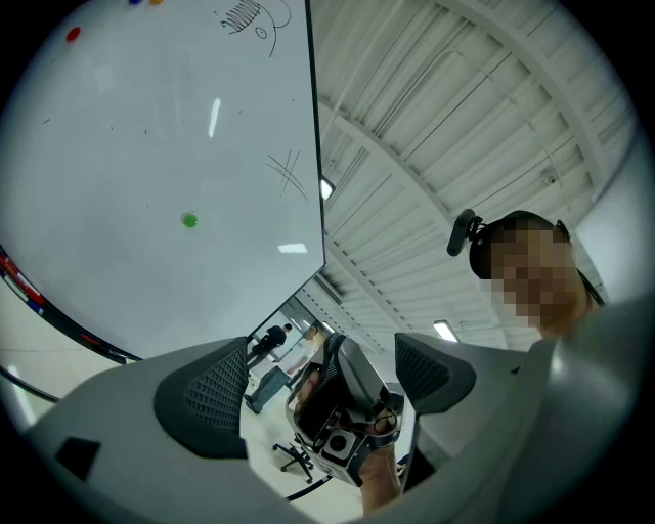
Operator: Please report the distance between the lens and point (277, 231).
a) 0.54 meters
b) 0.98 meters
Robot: a
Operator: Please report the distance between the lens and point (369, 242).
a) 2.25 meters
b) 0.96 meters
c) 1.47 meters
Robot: a
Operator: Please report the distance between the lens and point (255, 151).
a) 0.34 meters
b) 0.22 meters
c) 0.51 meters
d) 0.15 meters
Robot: a
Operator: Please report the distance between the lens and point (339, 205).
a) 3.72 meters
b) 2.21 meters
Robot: b
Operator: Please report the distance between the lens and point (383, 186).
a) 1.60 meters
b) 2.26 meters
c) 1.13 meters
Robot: a
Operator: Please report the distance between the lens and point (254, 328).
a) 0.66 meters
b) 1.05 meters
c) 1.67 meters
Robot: a
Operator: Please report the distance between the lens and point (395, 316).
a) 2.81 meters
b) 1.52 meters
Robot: a
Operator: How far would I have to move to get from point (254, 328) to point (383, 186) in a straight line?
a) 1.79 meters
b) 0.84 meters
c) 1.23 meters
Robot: a
